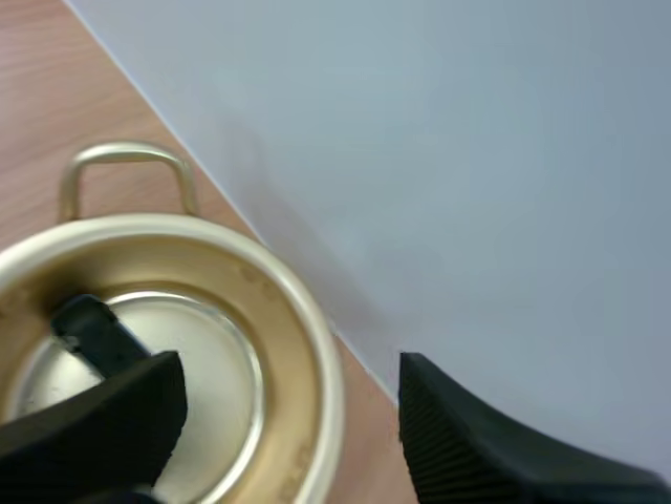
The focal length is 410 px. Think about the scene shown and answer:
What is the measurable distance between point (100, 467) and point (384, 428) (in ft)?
0.739

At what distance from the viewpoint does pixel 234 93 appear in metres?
0.209

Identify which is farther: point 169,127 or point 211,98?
point 169,127

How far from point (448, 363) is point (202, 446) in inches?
5.21

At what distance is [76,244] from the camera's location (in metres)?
0.164

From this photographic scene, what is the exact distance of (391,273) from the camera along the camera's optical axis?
0.667ft

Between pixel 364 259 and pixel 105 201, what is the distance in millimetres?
161

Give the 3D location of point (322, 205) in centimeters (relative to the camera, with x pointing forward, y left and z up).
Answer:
(20.9, 0.8, 2.6)

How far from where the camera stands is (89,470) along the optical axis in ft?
0.249

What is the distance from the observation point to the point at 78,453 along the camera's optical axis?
0.073 meters

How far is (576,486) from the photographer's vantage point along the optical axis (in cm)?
5.2

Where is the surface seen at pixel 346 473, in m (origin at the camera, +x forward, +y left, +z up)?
(0.255, -0.005, -0.137)

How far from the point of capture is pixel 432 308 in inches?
7.80

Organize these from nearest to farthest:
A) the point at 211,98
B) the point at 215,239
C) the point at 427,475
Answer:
the point at 427,475
the point at 215,239
the point at 211,98

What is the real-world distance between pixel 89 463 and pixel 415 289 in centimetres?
15.1

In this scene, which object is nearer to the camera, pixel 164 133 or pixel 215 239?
pixel 215 239

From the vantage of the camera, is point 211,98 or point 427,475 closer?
point 427,475

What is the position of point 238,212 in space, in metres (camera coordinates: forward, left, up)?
(0.274, 0.067, 0.029)

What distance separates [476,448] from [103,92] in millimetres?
300

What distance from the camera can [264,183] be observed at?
233mm

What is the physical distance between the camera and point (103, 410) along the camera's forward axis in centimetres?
8.0

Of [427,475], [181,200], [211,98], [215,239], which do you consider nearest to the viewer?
[427,475]
